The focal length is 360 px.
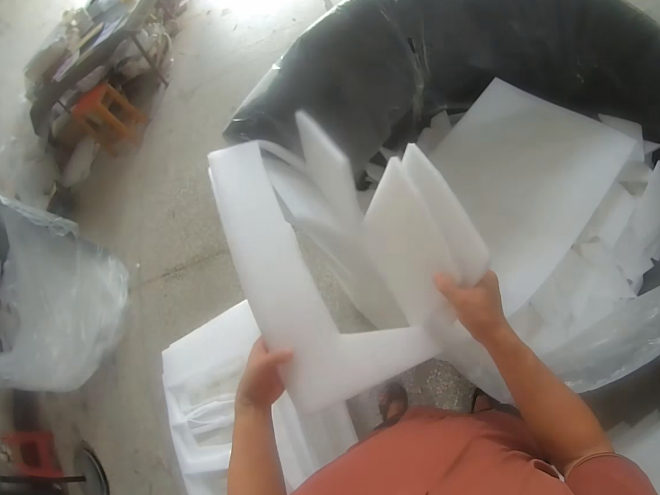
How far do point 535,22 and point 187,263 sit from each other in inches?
75.84

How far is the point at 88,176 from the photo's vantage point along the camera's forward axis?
2.444 meters

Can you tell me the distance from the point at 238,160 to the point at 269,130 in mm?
110

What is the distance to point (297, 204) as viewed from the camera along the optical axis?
2.078 ft

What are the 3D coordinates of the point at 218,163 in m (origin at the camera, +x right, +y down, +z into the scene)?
(-0.215, -0.155, 0.644)

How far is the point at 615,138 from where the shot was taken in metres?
0.674

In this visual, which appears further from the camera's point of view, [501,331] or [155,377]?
[155,377]

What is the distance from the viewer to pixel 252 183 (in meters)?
0.631

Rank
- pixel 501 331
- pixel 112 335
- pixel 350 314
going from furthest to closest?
pixel 112 335
pixel 350 314
pixel 501 331

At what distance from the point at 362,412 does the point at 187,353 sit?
28.26 inches

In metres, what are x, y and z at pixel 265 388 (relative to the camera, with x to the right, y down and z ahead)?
(-0.102, 0.207, 0.495)

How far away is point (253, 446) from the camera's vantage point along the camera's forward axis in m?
0.452

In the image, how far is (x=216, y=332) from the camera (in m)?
1.290

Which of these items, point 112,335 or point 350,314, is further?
point 112,335

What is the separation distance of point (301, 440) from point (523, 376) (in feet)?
2.194

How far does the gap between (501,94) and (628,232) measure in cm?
54.2

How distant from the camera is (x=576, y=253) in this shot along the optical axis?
70.1cm

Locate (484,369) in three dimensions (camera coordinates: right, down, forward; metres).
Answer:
(0.282, 0.236, 0.600)

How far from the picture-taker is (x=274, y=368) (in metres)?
0.499

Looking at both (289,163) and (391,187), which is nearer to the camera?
(391,187)

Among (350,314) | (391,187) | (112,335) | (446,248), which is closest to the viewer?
(446,248)

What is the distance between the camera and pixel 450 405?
4.084ft

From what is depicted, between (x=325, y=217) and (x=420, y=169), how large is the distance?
22.1 centimetres
